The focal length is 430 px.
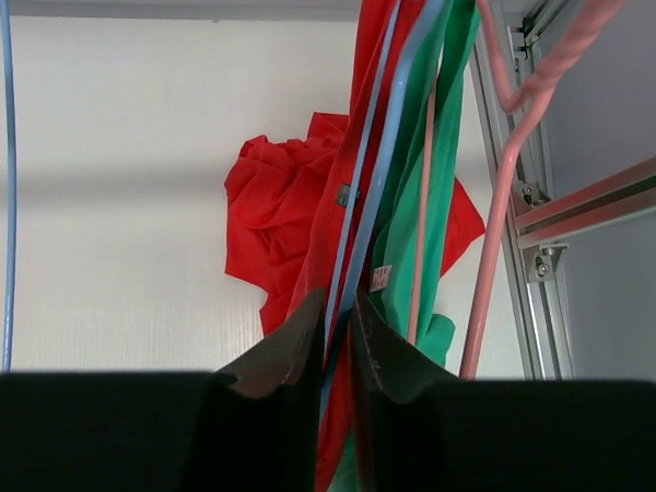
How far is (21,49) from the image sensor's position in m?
0.546

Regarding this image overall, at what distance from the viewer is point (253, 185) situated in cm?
48.8

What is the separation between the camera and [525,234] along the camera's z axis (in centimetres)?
48.2

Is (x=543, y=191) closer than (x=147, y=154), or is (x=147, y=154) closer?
(x=543, y=191)

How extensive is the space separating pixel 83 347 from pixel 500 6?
0.682m

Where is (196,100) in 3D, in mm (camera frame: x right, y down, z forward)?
(-168, -186, 546)

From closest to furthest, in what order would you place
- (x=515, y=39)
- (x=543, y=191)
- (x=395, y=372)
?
(x=395, y=372), (x=543, y=191), (x=515, y=39)

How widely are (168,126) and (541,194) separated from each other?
1.518ft

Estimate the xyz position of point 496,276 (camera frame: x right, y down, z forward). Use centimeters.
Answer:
(21.0, 3.7, 52.3)

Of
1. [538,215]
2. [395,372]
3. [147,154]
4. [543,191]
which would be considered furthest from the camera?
[147,154]

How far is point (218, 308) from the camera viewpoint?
504 mm

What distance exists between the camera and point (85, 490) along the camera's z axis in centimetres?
2.9

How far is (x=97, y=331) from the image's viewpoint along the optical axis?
494 mm

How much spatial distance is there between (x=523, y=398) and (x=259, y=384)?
4.9cm

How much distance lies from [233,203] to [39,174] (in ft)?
0.798

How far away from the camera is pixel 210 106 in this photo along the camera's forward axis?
0.545 m

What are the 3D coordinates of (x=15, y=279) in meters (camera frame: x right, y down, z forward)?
(-0.363, 0.039, 0.499)

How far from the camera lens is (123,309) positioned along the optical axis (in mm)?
499

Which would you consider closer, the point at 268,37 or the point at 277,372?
the point at 277,372

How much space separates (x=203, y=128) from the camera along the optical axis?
54.0cm

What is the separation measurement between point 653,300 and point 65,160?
66.0 centimetres

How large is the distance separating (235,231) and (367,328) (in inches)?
16.60
